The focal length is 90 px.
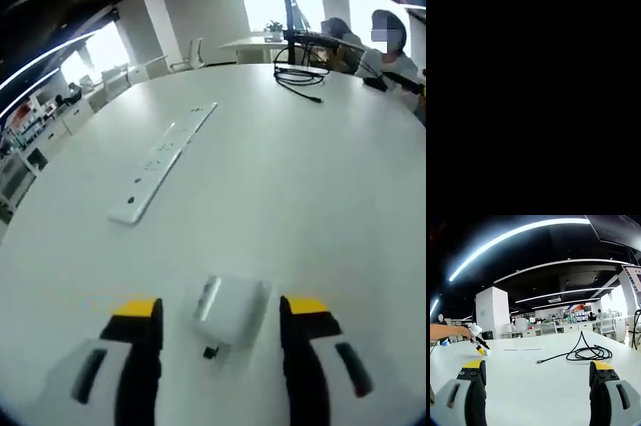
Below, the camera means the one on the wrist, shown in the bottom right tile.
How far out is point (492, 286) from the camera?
3.18 metres

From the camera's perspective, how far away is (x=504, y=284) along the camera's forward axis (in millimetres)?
3627

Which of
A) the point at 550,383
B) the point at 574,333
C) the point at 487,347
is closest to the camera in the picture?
the point at 550,383

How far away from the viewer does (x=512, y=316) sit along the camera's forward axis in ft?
18.56

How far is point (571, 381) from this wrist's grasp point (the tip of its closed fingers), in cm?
13.9

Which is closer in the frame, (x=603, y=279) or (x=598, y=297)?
(x=603, y=279)

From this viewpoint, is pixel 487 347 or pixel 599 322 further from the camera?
pixel 599 322

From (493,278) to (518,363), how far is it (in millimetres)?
3499

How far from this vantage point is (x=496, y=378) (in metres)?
0.24

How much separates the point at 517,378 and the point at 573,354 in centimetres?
26.6

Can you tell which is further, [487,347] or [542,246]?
[542,246]

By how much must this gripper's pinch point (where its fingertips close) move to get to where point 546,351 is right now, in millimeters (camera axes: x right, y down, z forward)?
(46, 116, 374)

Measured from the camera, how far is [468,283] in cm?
272.4

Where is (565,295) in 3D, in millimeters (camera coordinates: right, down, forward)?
(1909, -1617, 5552)

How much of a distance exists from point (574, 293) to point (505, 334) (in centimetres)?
482.0

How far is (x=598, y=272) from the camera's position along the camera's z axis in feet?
10.18

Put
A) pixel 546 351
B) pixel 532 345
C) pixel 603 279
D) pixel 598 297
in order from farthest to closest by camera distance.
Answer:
1. pixel 598 297
2. pixel 603 279
3. pixel 532 345
4. pixel 546 351

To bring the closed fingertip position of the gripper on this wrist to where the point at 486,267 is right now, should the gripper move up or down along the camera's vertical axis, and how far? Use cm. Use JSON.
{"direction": "up", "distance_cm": 175.5}

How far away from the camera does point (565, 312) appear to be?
19.194 ft

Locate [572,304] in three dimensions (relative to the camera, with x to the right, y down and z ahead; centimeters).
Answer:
(243.9, -104.9, 579.9)

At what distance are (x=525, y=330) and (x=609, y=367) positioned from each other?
2732mm

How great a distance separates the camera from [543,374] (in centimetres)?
25.5

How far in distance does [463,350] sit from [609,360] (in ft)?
3.46

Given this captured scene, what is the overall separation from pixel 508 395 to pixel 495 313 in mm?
3367

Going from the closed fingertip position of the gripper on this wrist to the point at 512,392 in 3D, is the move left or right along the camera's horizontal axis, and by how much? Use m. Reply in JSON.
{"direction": "left", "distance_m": 0.072}

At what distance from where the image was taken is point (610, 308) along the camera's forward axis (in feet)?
15.04

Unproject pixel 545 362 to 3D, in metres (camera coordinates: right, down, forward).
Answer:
(0.038, 0.171, 0.355)
